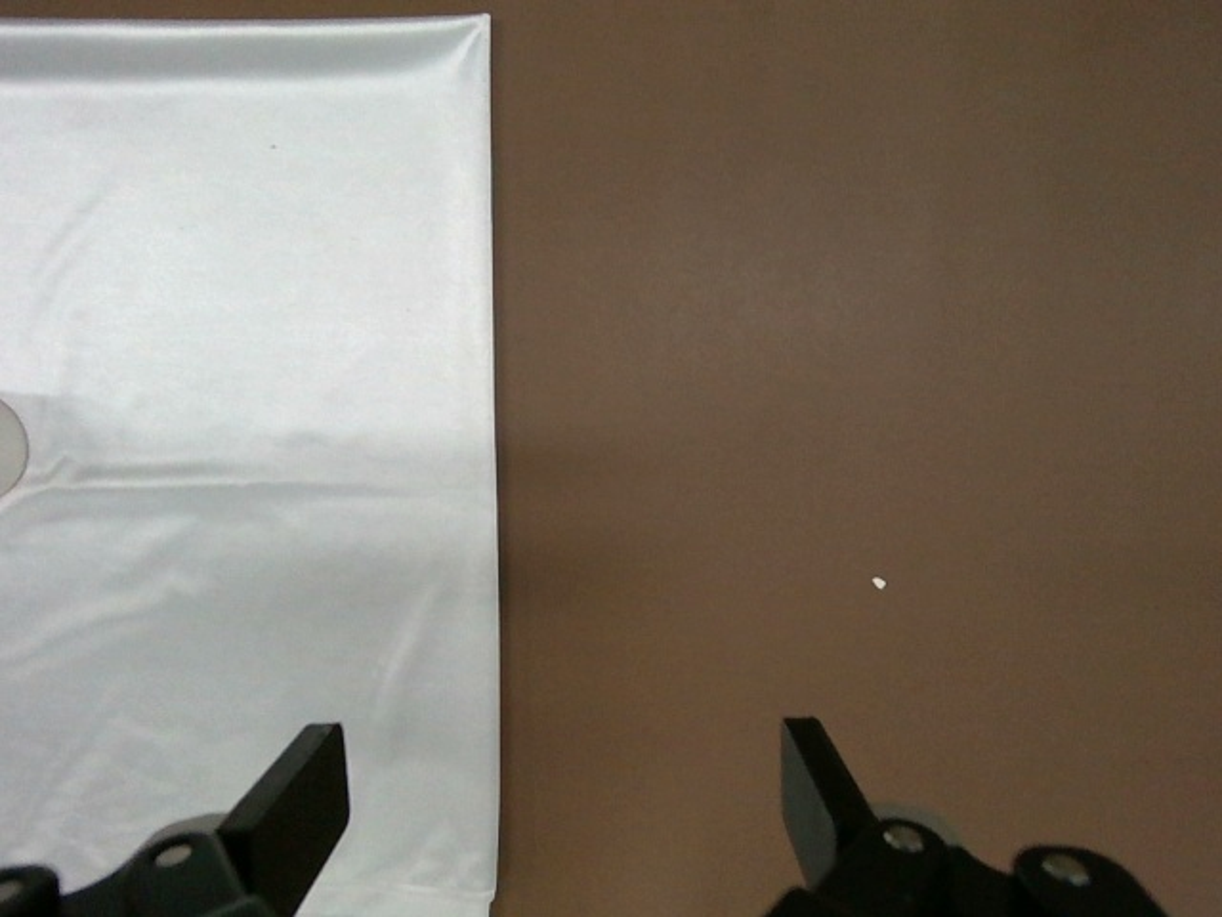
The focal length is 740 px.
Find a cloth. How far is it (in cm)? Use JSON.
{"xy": [249, 520], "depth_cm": 56.5}
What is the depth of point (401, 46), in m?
0.520
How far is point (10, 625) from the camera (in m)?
0.577
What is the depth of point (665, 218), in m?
0.533
